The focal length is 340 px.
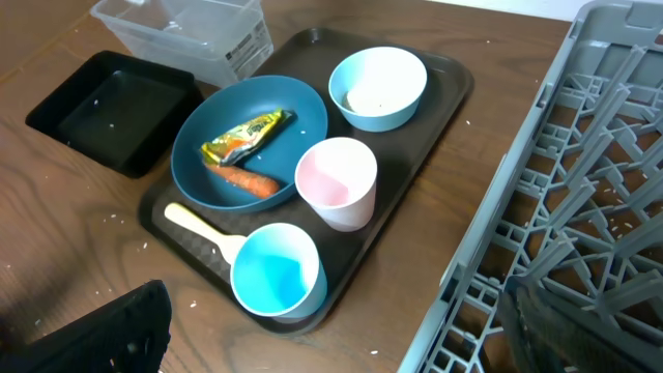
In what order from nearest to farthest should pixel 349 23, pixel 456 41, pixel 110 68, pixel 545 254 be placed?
pixel 545 254 → pixel 456 41 → pixel 349 23 → pixel 110 68

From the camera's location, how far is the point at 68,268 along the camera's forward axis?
0.43 metres

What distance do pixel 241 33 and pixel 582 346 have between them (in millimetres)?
523

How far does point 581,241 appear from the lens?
304 millimetres

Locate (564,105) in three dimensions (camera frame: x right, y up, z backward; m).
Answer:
(0.276, 0.093, -0.390)

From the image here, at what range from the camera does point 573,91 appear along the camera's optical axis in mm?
383

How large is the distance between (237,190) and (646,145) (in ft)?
1.48

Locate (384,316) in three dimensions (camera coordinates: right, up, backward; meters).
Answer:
(0.054, -0.125, -0.319)

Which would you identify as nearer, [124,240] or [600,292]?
[600,292]

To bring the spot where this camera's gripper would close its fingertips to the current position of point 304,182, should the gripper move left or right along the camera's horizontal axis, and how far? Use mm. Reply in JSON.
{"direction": "left", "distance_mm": 23}

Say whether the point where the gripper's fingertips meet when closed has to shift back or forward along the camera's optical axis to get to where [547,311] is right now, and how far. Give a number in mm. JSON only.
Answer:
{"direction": "back", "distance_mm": 19}

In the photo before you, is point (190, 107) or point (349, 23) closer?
point (190, 107)

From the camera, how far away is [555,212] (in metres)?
0.30

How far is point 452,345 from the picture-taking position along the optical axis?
28.7cm

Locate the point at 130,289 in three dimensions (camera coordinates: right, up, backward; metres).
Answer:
(-0.233, -0.123, -0.392)

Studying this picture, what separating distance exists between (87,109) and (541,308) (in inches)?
28.66

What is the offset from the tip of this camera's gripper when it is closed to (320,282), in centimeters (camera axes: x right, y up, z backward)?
(-0.7, -5.1, -20.3)

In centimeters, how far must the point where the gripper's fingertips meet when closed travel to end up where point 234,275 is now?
19.8

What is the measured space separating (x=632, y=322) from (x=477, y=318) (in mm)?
113

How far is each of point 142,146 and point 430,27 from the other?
458 mm

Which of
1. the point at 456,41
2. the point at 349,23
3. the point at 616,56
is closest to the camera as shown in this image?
the point at 616,56

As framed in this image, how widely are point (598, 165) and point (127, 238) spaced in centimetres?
54.6

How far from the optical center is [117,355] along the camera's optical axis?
74 millimetres

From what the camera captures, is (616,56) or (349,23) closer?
(616,56)

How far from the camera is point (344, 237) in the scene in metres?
0.37

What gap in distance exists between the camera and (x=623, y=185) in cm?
31.8

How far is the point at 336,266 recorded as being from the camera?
35.1cm
